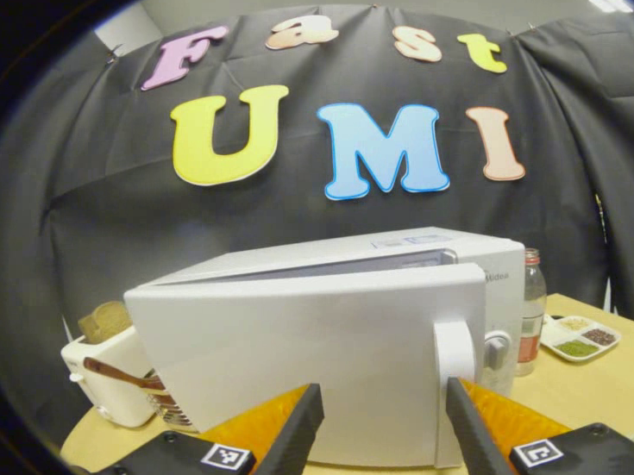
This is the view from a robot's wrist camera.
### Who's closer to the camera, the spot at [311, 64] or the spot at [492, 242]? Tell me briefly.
The spot at [492, 242].

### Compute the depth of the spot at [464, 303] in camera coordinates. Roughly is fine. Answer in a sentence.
That's 141 mm.

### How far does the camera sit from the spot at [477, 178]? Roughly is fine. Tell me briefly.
Roughly 671 mm.

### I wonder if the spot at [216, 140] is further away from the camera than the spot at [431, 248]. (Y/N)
Y.

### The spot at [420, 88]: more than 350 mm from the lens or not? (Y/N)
Y.

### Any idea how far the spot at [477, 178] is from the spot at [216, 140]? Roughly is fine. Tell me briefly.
roughly 728 mm

